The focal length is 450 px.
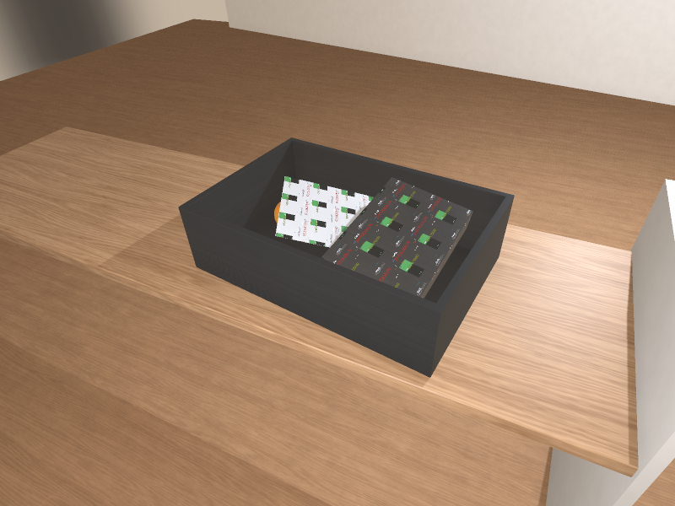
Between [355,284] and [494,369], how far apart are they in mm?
302

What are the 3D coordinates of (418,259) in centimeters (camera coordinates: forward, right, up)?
(86.4, 15.7, -1.2)

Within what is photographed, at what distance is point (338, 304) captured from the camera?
837mm

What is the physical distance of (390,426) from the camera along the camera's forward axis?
141.7cm

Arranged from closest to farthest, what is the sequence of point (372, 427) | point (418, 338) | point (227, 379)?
point (418, 338), point (372, 427), point (227, 379)

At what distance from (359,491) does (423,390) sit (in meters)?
0.65

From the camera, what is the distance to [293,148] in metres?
1.22

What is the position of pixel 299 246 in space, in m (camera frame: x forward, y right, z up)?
(1.115, -0.095, 0.016)

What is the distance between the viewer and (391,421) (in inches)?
56.33

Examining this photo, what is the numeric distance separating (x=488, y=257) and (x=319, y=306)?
1.190ft

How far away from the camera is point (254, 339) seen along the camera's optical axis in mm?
1713

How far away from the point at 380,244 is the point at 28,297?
178.0cm

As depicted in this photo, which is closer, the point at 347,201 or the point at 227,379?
the point at 347,201

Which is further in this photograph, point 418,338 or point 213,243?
point 213,243

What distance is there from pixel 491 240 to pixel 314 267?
361 mm

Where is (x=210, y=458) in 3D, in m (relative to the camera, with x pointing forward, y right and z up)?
(1.355, -0.383, -0.620)

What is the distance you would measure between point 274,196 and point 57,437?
3.444 ft

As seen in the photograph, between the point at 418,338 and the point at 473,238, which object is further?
the point at 473,238

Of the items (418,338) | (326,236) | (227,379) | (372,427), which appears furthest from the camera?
(227,379)

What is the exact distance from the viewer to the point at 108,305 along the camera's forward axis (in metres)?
1.88

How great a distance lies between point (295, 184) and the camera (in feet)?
3.34

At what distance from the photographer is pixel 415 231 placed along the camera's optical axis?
91.5 centimetres

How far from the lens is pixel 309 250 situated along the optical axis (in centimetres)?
110.3
